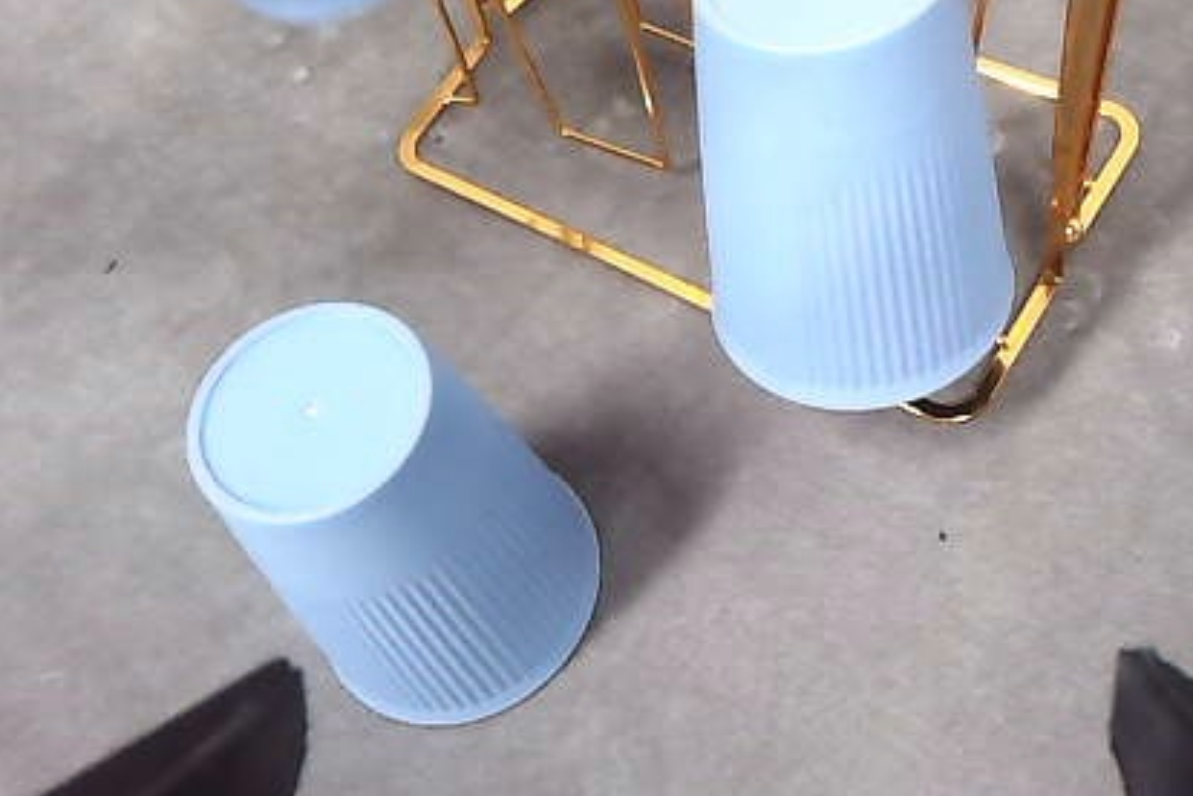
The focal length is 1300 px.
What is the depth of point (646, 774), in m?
0.34
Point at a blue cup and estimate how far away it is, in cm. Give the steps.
Pixel: (433, 555)
Edge pixels: (280, 593), (507, 425)
Size in pixels = √((507 - 280)² + (593 - 425)²) = 282 px
True size ≈ 6.6 cm
Depth = focal length · true size / size in pixels = 1300 · 6.6 / 282 = 30.4 cm
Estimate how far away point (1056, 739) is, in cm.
33.1
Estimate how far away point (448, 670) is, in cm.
33.4
